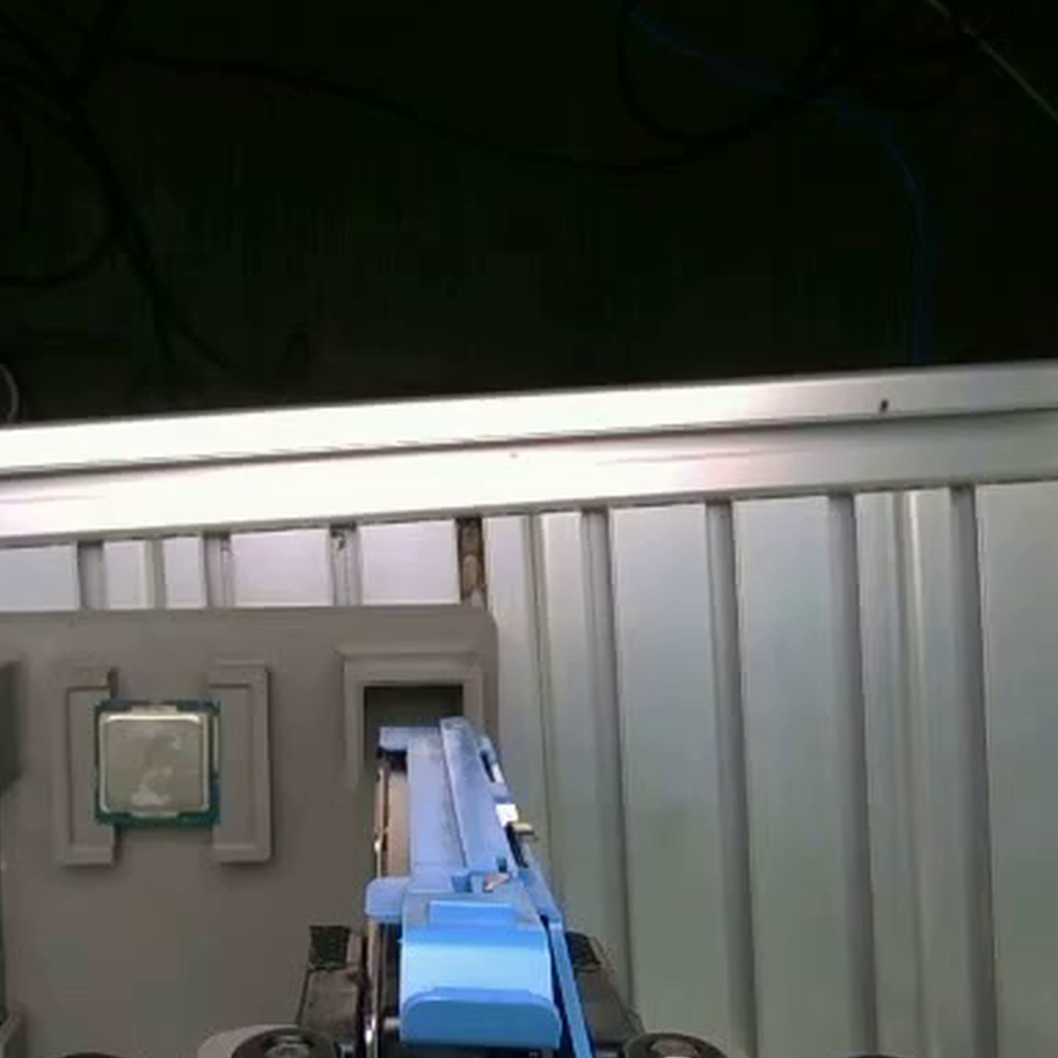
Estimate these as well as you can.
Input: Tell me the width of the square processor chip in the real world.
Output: About 3.6 cm.
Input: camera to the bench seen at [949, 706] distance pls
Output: Roughly 35.1 cm from the viewpoint.
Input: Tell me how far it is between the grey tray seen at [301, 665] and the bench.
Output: About 21.0 cm, straight-line.
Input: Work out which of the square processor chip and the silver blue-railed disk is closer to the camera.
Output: Looks like the silver blue-railed disk.
